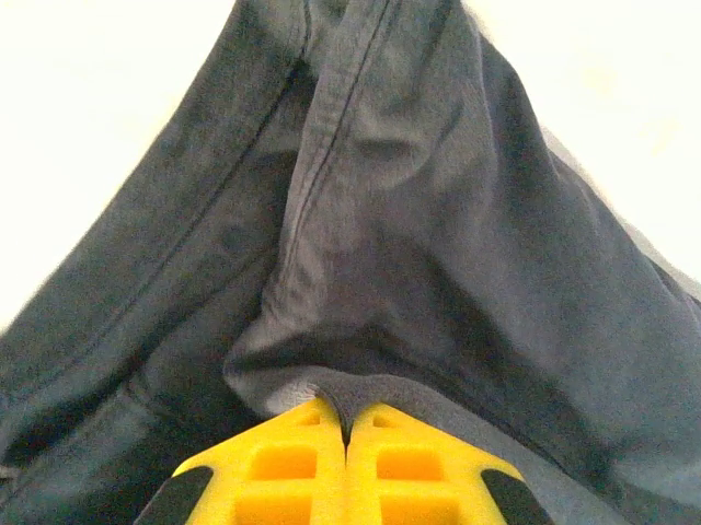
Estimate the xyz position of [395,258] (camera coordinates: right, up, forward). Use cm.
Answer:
(1.8, 0.2, 14.4)

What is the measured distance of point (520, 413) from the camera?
167 millimetres

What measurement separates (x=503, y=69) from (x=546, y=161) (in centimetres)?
3.6

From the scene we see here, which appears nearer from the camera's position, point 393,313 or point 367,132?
point 367,132

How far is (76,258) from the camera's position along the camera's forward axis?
0.421 ft

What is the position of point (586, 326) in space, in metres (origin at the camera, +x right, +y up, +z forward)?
(0.092, -0.023, 0.162)

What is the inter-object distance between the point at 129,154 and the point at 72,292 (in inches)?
1.79

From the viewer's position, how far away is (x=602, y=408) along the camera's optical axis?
6.61 inches

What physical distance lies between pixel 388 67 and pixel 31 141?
109 millimetres

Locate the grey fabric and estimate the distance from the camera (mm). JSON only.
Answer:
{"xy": [416, 242], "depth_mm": 144}

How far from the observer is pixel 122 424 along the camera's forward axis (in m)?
0.127

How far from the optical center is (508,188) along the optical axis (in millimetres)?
152

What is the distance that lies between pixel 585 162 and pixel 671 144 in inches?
1.77

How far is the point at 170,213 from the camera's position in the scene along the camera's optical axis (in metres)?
0.131

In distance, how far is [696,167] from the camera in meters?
0.190

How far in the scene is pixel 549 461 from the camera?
0.172 metres
